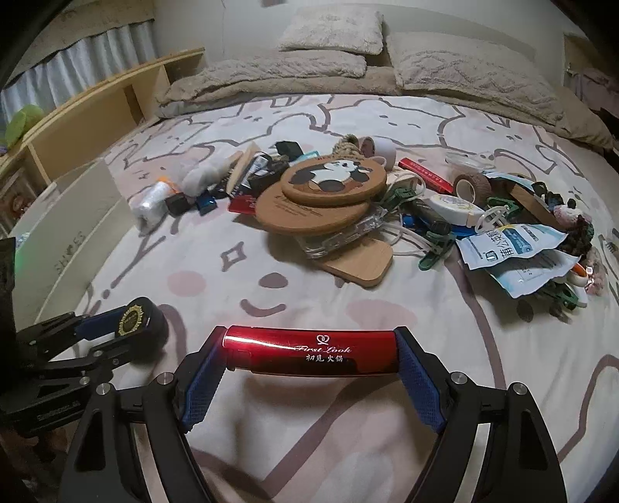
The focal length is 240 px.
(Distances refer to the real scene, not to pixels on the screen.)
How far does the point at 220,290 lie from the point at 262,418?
0.11 metres

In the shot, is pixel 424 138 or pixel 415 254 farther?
pixel 424 138

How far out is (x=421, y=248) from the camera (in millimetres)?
187

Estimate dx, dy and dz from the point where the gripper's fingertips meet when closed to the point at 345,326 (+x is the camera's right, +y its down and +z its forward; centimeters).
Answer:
(2.1, 0.2, 2.2)

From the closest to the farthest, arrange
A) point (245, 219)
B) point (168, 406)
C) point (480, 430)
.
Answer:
point (168, 406), point (480, 430), point (245, 219)

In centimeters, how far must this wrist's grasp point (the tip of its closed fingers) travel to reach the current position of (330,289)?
4.8

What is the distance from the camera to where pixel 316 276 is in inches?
7.12

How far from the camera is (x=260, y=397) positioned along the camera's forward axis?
0.13 meters

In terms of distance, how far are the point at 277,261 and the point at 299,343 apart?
0.10 metres

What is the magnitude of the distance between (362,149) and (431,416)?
284 millimetres

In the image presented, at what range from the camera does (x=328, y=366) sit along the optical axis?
99 millimetres

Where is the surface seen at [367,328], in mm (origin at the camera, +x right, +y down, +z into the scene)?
(36, 40, 148)

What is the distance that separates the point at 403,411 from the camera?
0.11 m

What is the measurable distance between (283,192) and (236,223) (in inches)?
2.86

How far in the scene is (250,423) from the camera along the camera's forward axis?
0.378ft

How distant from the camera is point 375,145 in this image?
241mm

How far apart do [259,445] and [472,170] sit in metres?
0.32

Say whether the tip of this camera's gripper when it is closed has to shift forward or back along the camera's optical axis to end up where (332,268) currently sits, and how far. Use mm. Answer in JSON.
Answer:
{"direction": "forward", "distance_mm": 48}

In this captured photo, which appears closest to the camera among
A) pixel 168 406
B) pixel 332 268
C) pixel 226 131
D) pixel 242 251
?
pixel 168 406

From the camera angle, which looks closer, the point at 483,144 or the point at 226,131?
the point at 483,144

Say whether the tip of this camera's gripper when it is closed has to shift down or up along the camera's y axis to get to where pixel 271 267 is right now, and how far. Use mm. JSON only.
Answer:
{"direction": "up", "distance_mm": 36}

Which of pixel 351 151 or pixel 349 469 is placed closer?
pixel 349 469

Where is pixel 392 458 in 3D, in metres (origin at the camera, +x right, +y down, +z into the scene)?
(0.043, 0.103, 0.092)

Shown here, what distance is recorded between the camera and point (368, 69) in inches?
22.32

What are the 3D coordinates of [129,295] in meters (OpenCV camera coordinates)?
(-0.189, 0.030, 0.193)

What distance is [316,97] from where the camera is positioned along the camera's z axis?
53.2 centimetres

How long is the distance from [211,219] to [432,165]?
0.29 metres
